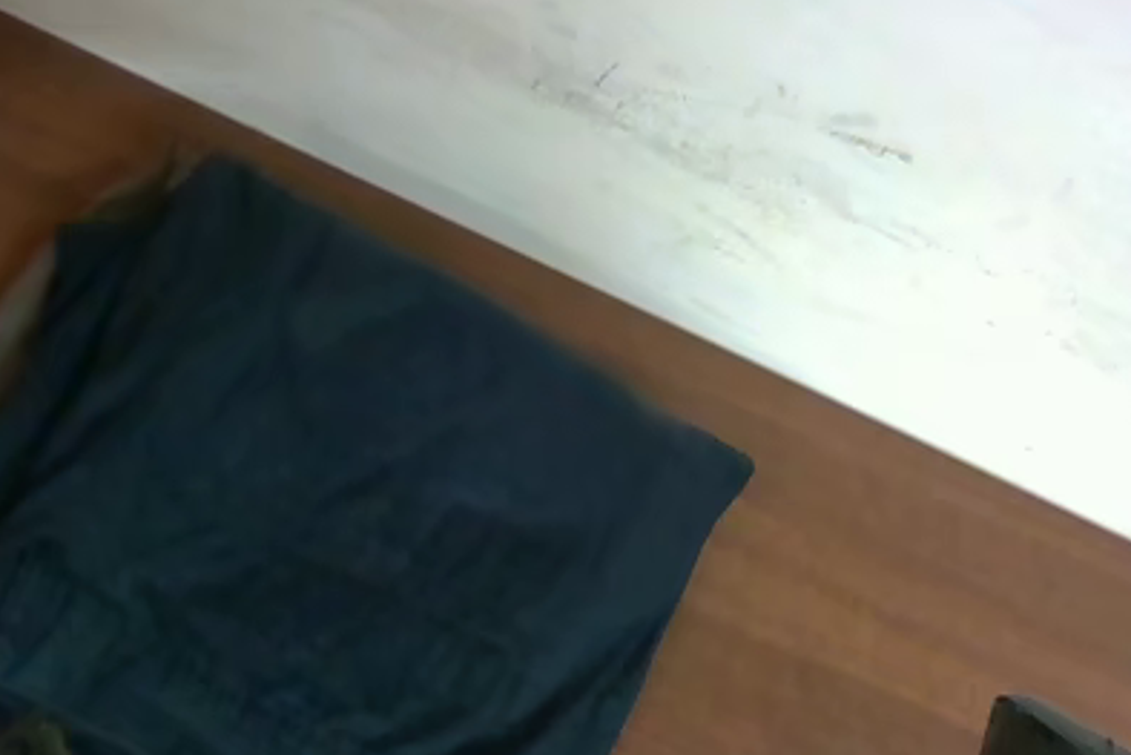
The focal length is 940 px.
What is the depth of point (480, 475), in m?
0.407
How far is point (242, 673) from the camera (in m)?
0.360
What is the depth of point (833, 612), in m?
0.484
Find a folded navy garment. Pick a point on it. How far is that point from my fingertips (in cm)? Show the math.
Where the fingertips would meet: pixel (524, 753), depth ~ 9.5 cm
Folded navy garment: pixel (334, 592), depth ~ 38.0 cm
Forward = object depth - fingertip depth = 38.0 - 9.5 = 28.5 cm
Right of the fingertips ~ -8.0 cm
Down from the fingertips ~ 3.5 cm
Total distance = sqrt(forward**2 + right**2 + down**2) = sqrt(28.5**2 + (-8.0)**2 + 3.5**2) = 29.8 cm
